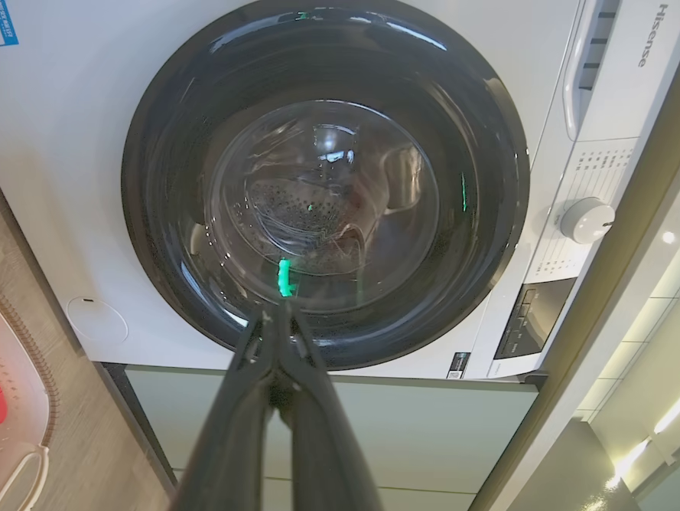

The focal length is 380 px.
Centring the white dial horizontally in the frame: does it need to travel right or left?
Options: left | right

left

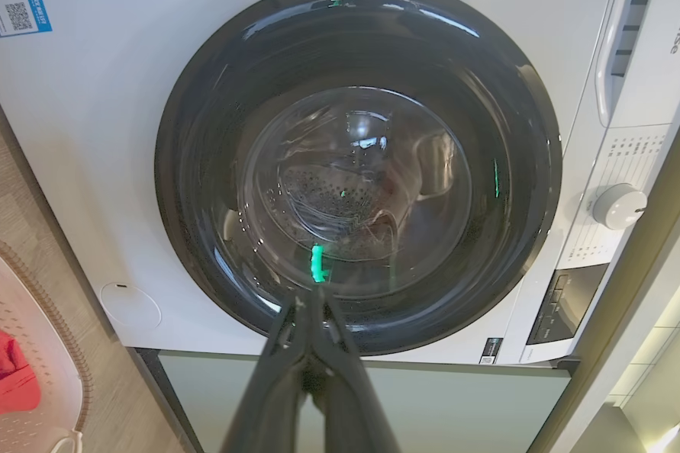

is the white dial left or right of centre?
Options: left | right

right

